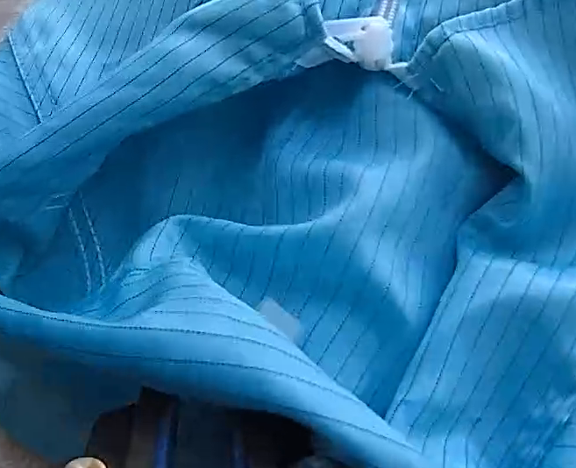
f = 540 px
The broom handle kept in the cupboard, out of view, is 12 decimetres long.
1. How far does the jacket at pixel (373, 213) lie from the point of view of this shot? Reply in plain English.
Along the camera's viewing axis, the jacket at pixel (373, 213) is 12 cm out.
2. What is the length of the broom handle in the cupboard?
12 decimetres
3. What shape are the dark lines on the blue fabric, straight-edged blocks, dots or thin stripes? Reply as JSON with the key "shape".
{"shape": "thin stripes"}
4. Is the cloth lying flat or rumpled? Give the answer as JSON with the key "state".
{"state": "rumpled"}
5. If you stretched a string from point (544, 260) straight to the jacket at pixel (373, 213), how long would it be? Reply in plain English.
Straight-line distance, point (544, 260) to the jacket at pixel (373, 213): 4 cm.
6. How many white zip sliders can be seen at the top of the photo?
Just one
